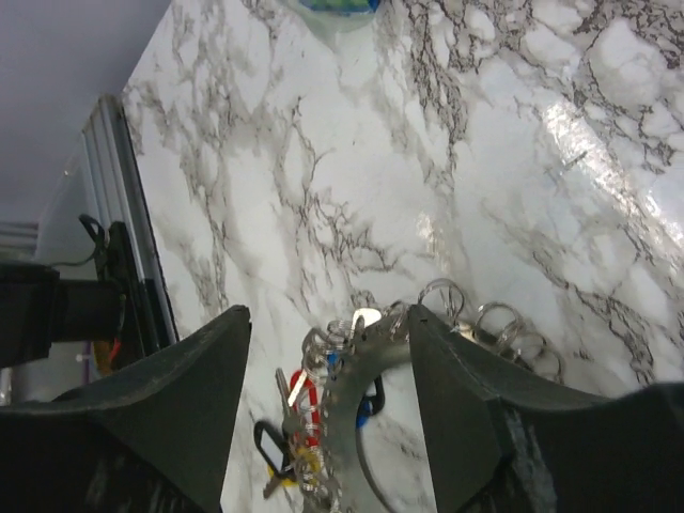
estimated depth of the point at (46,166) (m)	0.60
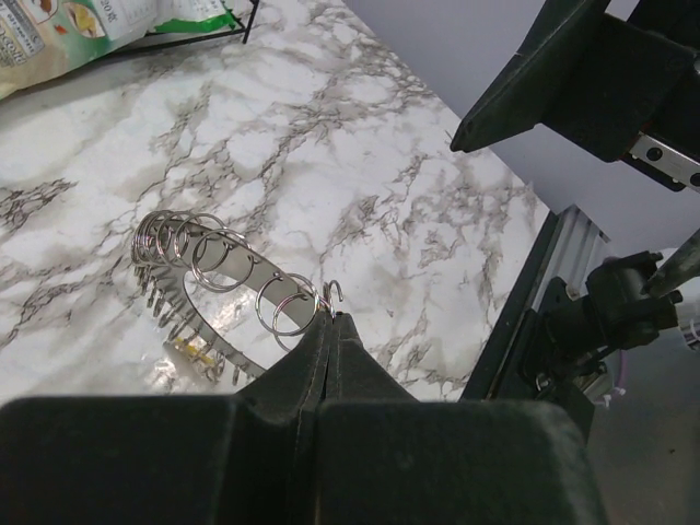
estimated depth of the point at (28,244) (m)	0.30
